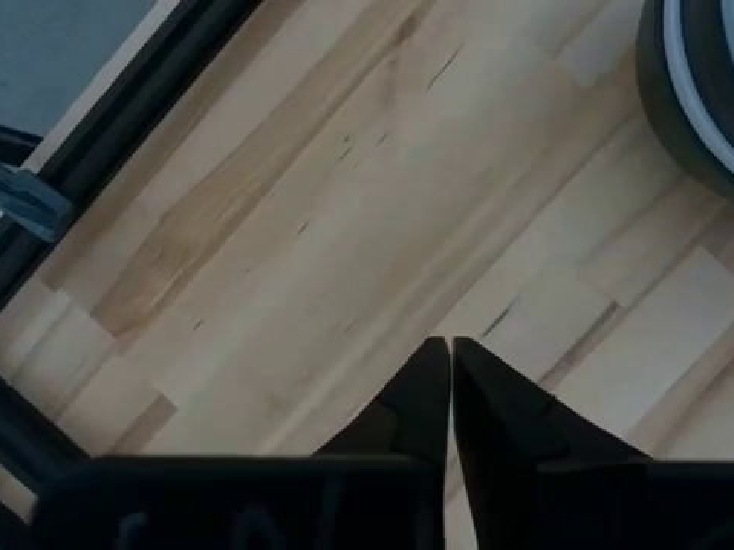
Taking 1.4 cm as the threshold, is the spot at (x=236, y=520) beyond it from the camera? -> Yes.
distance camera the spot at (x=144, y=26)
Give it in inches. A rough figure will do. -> Around 10 in.
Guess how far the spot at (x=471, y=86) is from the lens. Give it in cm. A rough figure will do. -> Around 25 cm.
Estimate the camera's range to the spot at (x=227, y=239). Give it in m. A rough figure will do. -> Around 0.27 m.
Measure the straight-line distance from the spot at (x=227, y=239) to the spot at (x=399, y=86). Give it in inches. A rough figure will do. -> Around 5 in.
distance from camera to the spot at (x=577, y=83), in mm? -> Around 243 mm.
